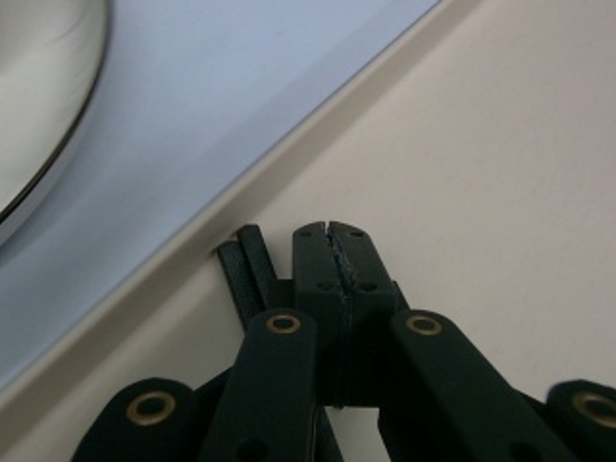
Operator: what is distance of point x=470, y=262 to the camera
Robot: It's roughly 12.7 cm from the lens.
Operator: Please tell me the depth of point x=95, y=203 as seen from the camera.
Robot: Somewhere near 12.2 cm.
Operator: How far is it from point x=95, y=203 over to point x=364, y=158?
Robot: Close to 8.4 cm.
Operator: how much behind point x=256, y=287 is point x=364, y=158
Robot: I'd say 3.9 cm.
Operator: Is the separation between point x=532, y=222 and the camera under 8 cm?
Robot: no
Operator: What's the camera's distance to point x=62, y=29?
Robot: I'd say 12.2 cm.
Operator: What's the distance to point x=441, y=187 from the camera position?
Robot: Roughly 13.6 cm.
